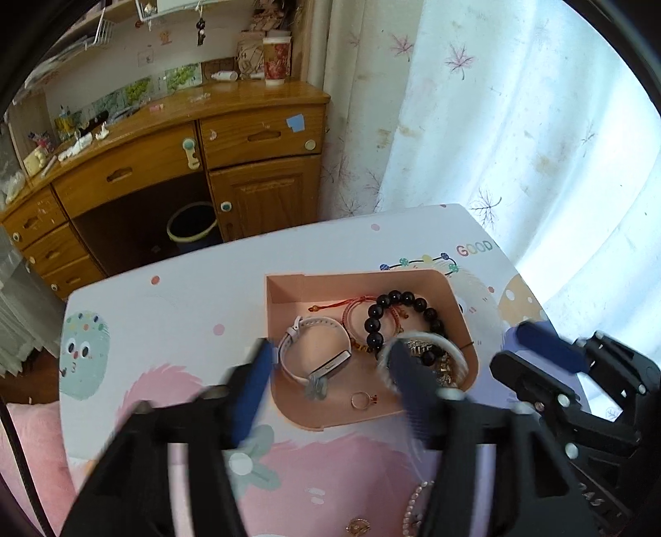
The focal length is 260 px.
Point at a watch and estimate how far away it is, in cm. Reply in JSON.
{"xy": [315, 383], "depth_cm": 19.1}
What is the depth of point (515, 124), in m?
0.234
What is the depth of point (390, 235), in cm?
33.3
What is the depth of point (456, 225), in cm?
36.7
